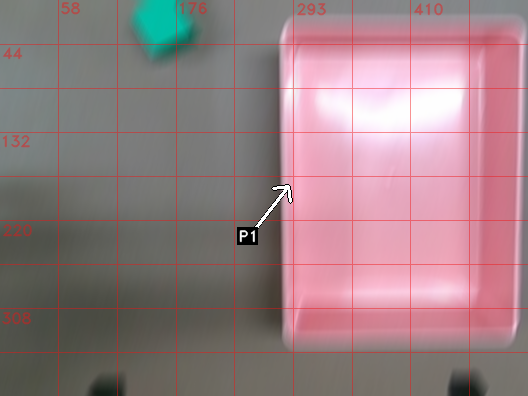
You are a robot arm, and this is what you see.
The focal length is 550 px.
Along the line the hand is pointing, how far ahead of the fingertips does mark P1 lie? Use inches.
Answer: 17.0 inches
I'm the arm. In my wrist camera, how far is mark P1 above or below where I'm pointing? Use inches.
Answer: Up by 0.4 inches
